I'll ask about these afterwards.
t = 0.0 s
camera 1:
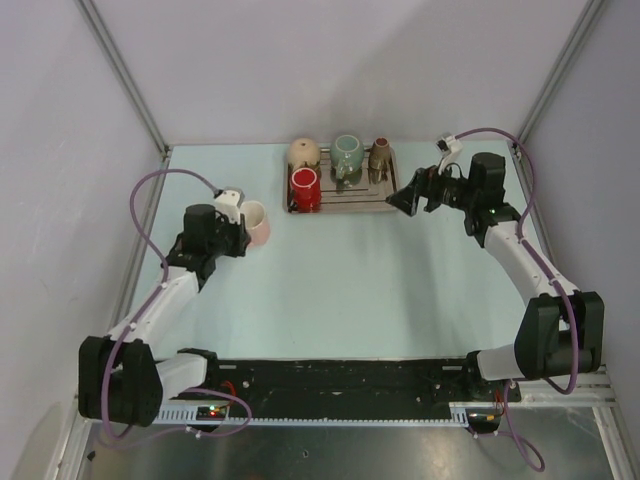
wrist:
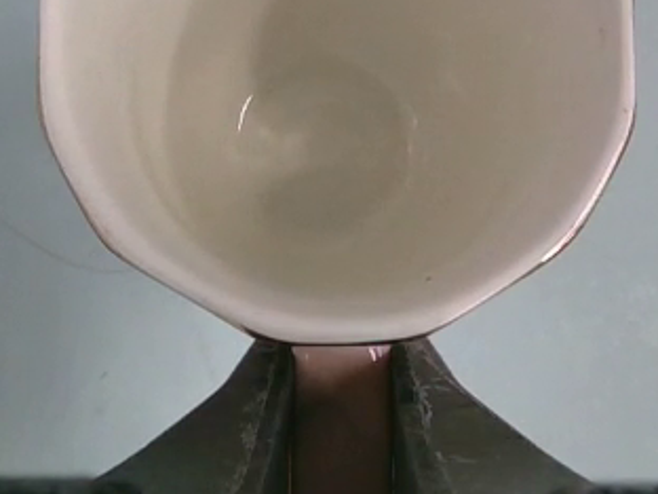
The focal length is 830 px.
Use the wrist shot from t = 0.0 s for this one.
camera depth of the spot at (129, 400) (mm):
259
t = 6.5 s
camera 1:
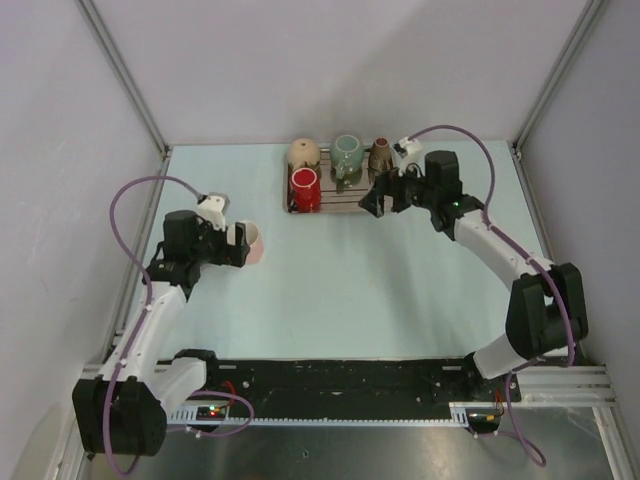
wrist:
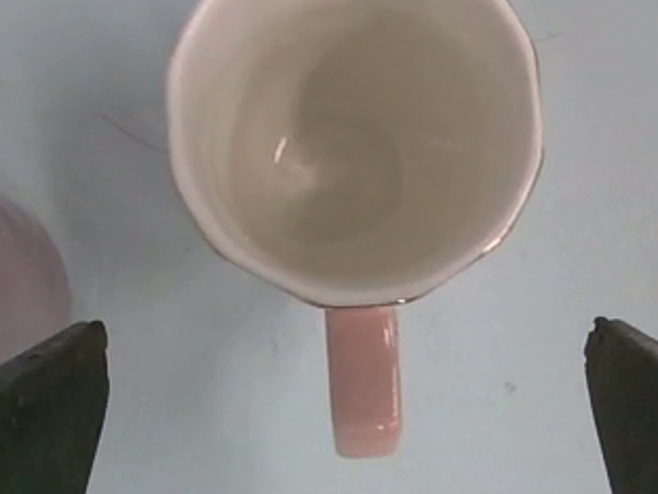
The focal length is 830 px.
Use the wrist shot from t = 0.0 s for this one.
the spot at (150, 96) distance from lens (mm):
144
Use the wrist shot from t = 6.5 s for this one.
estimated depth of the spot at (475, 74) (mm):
198
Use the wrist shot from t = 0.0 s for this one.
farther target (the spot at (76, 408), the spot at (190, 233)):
spot at (76, 408)
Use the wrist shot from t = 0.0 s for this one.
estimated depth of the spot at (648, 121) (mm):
278
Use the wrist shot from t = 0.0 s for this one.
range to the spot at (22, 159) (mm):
264
